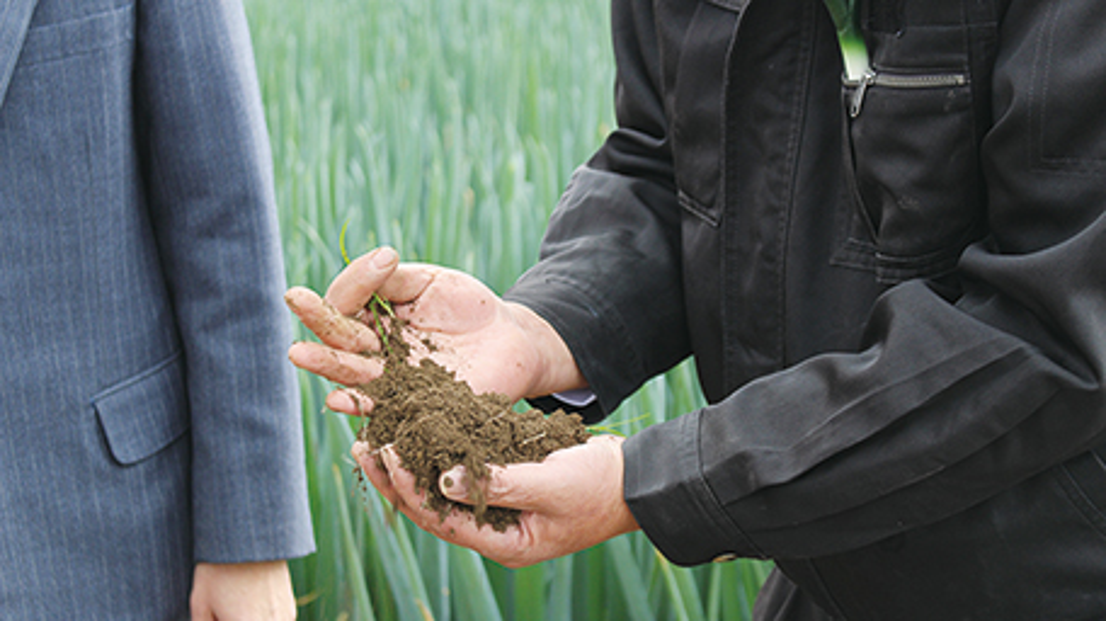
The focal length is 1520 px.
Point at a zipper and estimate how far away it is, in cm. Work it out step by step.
Location: (898, 83)
Endpoints: (847, 86), (966, 76)
Span in pixels = sqrt((966 - 847)**2 + (86 - 76)**2) = 119 px
Real span ~ 7.5 cm
Distance from the camera = focal length * real span / span in pixels = 1520 * 7.5 / 119 = 95.8 cm
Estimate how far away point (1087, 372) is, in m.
0.872
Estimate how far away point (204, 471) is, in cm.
126.9
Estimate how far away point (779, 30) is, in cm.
104.5
